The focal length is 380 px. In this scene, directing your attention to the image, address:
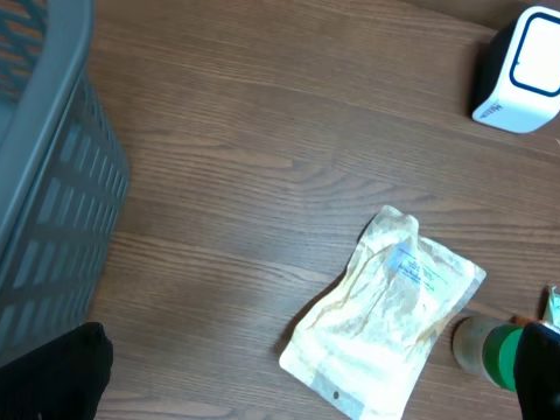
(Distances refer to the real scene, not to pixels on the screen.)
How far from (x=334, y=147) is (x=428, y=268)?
18.1 cm

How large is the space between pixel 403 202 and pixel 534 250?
0.619ft

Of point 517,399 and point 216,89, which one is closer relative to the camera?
point 517,399

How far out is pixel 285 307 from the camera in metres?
0.431

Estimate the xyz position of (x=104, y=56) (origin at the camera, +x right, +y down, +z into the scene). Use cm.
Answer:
(-20.5, -18.0, 45.0)

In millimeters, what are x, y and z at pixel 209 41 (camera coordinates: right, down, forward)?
(-86, -206, 467)

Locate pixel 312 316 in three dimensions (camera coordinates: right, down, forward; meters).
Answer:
(0.035, 0.116, 0.410)

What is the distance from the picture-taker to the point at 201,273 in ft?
1.400

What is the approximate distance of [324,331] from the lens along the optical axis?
1.333ft

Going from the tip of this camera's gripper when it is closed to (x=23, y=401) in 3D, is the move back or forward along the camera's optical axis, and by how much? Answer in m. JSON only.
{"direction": "back", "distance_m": 0.024}

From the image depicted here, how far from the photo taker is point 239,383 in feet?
1.360

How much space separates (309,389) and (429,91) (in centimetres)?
39.8

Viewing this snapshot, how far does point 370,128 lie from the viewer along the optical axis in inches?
18.62

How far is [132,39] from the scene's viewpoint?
457mm

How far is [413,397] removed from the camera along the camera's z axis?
16.97 inches

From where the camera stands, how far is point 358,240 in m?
0.450

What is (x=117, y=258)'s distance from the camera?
0.420m

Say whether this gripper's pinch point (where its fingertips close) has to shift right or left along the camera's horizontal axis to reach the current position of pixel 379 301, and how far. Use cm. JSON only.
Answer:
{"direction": "right", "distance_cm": 10.9}

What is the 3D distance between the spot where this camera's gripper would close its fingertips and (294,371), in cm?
32.2

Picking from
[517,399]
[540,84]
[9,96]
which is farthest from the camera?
[540,84]

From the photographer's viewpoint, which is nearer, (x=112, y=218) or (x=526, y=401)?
(x=526, y=401)

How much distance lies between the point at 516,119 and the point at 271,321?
39.1cm

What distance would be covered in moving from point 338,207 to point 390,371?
0.192 m

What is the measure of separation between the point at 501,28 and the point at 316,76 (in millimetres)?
273

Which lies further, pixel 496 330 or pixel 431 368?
pixel 431 368

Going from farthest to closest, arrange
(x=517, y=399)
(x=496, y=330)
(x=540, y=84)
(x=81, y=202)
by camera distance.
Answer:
(x=540, y=84)
(x=496, y=330)
(x=81, y=202)
(x=517, y=399)

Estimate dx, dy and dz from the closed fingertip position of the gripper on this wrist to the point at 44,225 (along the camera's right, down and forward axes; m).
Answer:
(-0.143, -0.025, 0.135)
